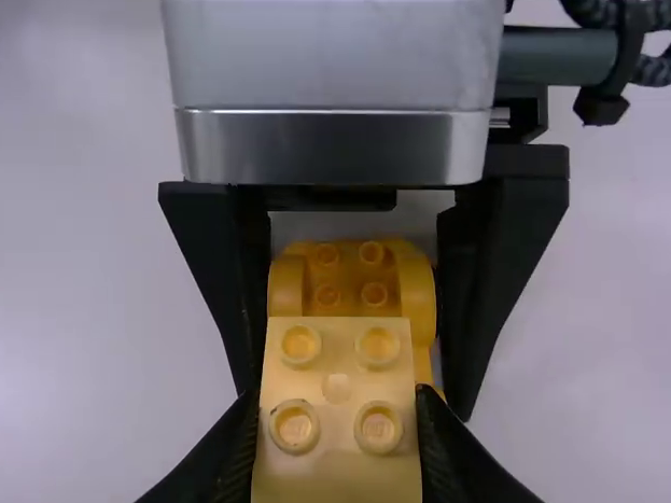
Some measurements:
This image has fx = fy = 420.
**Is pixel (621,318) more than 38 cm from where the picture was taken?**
no

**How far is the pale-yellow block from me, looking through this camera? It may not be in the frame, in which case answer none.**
The depth is 8.5 cm.

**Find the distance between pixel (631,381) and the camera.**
It's roughly 15.1 cm from the lens.

